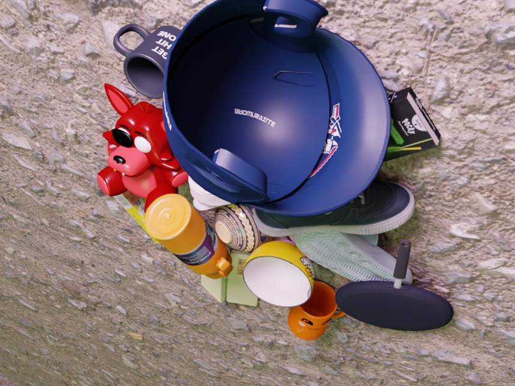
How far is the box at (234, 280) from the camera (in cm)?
111.7
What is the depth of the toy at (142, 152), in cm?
89.7
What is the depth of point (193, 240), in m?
0.885
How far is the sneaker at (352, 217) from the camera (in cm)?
75.6
